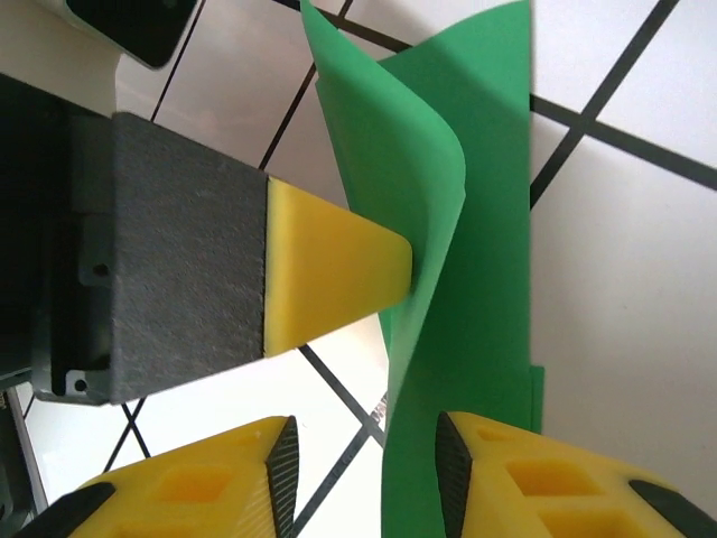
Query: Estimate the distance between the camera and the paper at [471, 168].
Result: 0.123 meters
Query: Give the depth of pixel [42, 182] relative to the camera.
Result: 0.086 meters
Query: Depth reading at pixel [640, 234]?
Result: 0.098 meters
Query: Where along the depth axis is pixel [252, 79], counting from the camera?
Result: 0.188 meters
